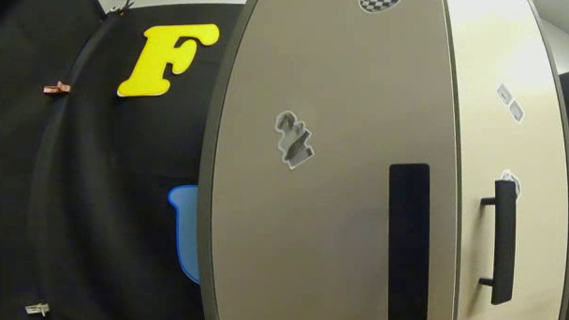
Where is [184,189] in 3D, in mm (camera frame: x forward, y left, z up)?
(848, 298, -85)

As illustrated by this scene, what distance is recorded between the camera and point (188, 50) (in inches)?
37.75

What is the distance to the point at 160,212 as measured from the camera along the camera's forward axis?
0.82 meters

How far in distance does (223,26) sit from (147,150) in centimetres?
55.5

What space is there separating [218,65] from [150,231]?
0.61m

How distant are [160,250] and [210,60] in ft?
2.23

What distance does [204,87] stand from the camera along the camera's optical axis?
0.93 metres

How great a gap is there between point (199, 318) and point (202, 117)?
671 mm

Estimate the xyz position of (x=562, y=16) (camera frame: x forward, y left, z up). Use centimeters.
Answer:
(121.3, -176.9, 133.1)

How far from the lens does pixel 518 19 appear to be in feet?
1.31

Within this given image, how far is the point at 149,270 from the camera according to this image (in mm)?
774

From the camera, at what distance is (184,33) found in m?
0.98

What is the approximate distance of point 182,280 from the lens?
787mm

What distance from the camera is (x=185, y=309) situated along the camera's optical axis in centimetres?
76.5

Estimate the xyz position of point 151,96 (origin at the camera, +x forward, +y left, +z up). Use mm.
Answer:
(892, 448, 236)

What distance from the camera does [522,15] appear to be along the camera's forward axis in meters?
0.40
